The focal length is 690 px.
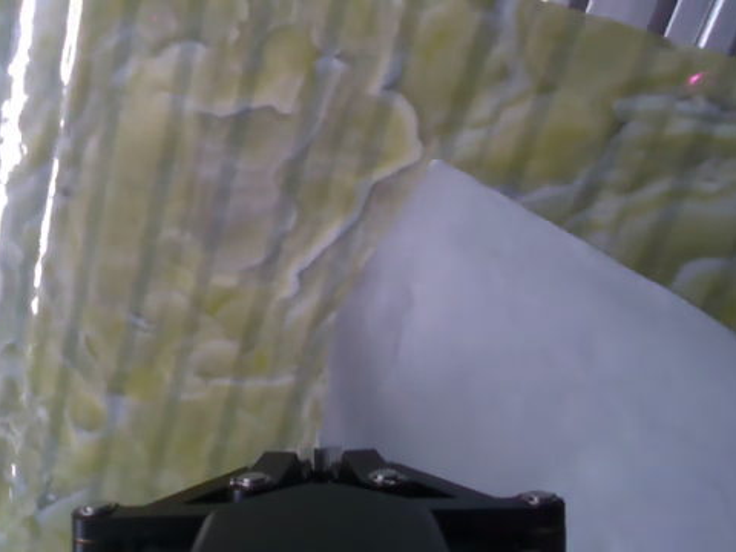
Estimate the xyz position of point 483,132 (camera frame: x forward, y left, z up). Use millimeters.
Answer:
(369, -61, 76)

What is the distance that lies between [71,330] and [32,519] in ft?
0.516

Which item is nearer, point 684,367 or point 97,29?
point 684,367

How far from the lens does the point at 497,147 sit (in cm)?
36.9

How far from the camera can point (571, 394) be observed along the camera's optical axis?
347mm

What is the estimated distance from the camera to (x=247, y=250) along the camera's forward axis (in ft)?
1.353

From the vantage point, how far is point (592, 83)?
35.3 cm

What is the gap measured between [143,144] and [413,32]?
0.561 ft

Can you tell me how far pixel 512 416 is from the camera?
1.154ft

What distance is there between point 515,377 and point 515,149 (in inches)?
4.67

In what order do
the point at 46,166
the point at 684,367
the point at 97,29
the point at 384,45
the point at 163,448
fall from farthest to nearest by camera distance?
the point at 163,448
the point at 46,166
the point at 97,29
the point at 384,45
the point at 684,367

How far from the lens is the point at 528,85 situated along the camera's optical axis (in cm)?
35.9

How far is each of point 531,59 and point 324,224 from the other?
141 millimetres

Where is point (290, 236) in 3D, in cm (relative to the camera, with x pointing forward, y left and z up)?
(40.5, 4.6, 2.3)

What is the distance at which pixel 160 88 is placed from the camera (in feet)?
1.300

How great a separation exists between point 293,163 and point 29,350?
230 millimetres

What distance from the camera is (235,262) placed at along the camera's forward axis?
41.6 cm

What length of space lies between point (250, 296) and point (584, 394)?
0.197 metres

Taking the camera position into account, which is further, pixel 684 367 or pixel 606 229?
pixel 606 229

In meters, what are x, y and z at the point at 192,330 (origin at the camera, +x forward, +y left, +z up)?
(0.433, 0.111, -0.034)

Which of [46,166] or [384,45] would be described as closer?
[384,45]

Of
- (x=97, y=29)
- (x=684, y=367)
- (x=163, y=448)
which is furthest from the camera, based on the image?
(x=163, y=448)

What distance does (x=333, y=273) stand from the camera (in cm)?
40.5
